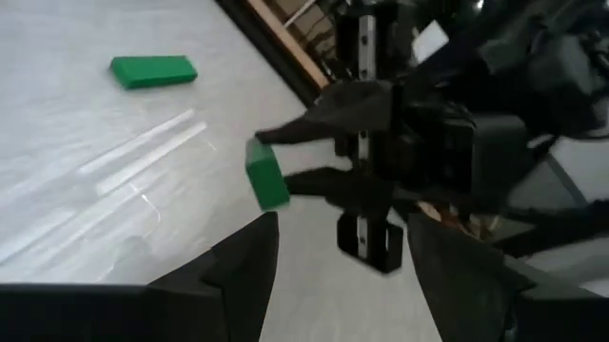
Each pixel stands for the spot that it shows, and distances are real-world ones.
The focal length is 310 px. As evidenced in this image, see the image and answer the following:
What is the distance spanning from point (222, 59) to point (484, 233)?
1.889 ft

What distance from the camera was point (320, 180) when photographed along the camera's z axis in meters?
0.19

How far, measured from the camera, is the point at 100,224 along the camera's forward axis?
0.776 ft

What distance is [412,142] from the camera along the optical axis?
198mm

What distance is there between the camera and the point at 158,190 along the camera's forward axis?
285 millimetres

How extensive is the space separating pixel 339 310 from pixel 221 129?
0.27 meters

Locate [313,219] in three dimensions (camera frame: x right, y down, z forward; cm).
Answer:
(0.9, 6.3, 42.3)

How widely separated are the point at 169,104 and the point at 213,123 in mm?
55

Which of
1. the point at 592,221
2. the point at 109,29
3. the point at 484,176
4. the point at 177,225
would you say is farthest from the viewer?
the point at 592,221

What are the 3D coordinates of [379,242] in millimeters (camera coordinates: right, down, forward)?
(52, 50, 224)

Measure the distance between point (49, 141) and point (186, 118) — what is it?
135 millimetres

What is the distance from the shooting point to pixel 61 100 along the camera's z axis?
0.26 meters

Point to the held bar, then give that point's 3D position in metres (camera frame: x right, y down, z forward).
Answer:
[265, 175], at (-0.019, 0.001, 0.144)

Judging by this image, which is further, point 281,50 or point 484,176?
point 281,50

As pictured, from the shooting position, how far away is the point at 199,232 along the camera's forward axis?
0.29 meters

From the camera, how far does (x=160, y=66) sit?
13.43 inches

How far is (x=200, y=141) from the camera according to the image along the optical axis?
35.1 centimetres

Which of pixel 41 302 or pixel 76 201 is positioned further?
pixel 76 201
